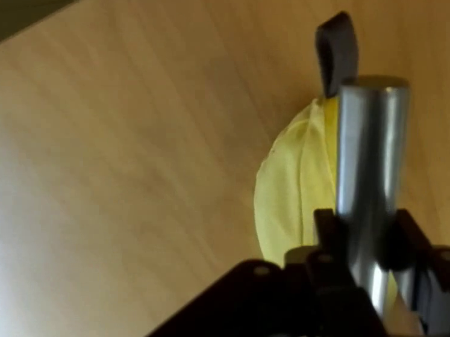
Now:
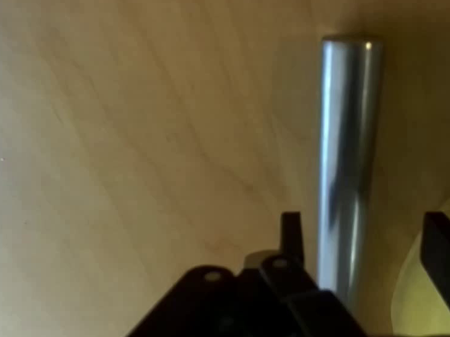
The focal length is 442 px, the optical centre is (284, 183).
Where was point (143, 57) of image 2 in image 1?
[60, 113]
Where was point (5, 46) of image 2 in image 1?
out of view
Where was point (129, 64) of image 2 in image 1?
[53, 119]
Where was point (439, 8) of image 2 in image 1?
[206, 50]
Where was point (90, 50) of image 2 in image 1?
[31, 116]
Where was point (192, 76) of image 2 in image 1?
[89, 119]
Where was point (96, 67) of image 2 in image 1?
[37, 124]
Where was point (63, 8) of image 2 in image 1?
[11, 95]
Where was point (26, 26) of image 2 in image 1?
out of view
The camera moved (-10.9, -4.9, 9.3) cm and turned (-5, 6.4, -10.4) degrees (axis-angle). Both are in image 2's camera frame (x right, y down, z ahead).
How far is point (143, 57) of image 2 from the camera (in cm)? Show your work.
In image 1: (60, 113)
Lens distortion: small
Corrected for the turn = (60, 113) rotated by (5, -6.4, 10.4) degrees = (10, 19)
Parallax in x = 10 - 143 = -133 px
Pixels from centre = 10 - 284 = -274 px
Depth = (focal length × move right - pixels from centre × move ahead) / parallax = (442 × (-10.9) - (-274) × 9.3) / (-133) = (-4817.8 - (-2548.2)) / (-133) = -2269.6 / (-133) = 17.1 cm
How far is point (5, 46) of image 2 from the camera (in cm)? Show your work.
In image 1: out of view, so can't triangulate
Estimated depth ≈ 17.4 cm
